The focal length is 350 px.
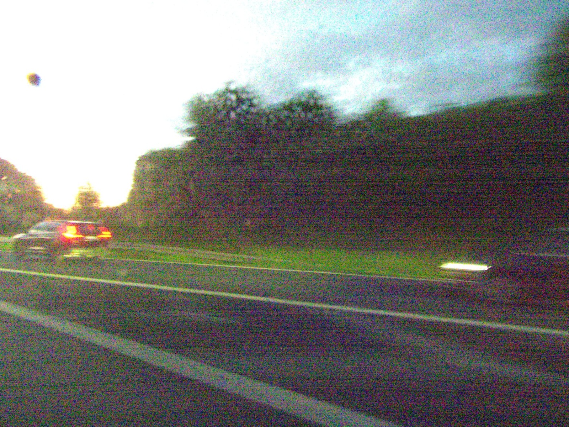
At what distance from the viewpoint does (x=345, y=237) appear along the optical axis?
15.9m

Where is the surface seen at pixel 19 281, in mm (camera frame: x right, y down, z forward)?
(-6659, 1654, 9033)

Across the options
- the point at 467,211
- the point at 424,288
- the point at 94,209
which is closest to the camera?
the point at 424,288

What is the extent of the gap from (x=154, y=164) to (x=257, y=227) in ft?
34.6

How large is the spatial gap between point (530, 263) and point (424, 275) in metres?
4.70

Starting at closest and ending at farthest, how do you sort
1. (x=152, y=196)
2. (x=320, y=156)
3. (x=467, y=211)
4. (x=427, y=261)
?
(x=427, y=261) < (x=467, y=211) < (x=320, y=156) < (x=152, y=196)

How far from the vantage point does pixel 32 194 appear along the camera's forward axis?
62.1 meters

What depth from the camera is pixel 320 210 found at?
19.4 metres

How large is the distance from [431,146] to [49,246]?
17.0 meters

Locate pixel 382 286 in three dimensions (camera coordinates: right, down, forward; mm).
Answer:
(2458, 1764, 8597)

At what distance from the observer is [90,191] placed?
35.5m

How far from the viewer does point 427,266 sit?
12.1m

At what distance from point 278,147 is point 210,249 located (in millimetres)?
7470

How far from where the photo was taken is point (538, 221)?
13846 millimetres

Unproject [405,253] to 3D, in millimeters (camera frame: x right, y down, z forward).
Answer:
(4755, 1490, 13491)

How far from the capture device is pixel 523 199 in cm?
1391

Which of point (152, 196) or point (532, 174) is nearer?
point (532, 174)

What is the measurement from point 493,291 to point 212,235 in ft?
49.4

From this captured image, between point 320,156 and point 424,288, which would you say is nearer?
point 424,288

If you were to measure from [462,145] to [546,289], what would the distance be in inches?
420

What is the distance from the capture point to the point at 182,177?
23172 millimetres

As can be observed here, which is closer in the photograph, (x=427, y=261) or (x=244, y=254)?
(x=427, y=261)

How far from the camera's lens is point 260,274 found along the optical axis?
1088 centimetres
